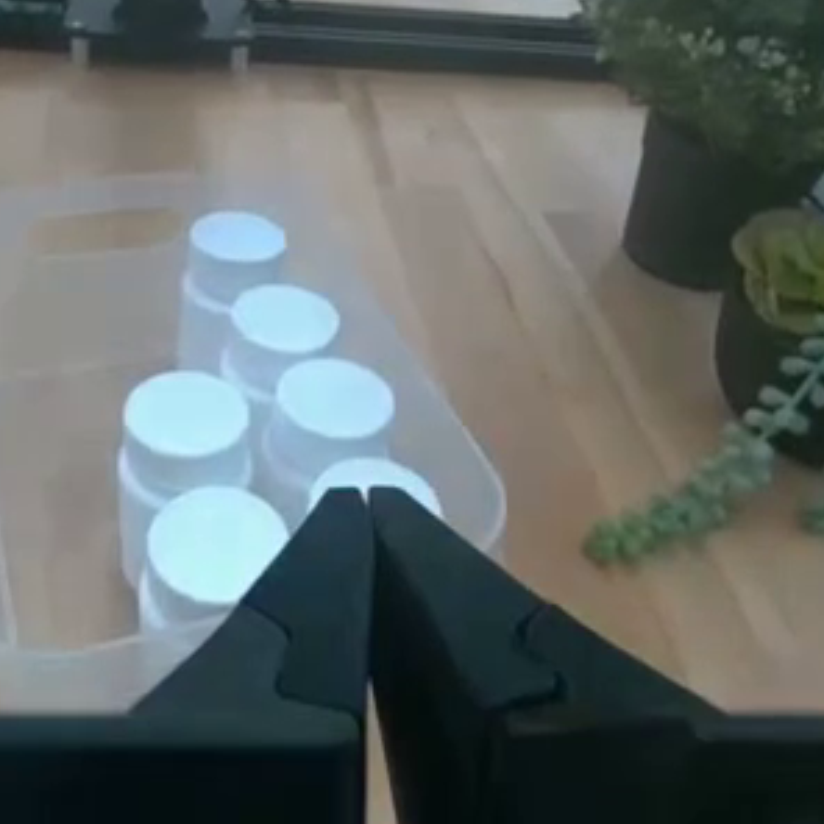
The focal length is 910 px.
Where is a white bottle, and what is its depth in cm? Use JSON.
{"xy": [187, 418], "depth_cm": 25.5}
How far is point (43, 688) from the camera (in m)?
0.204
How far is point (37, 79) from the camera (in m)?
0.590
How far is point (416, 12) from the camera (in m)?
0.693
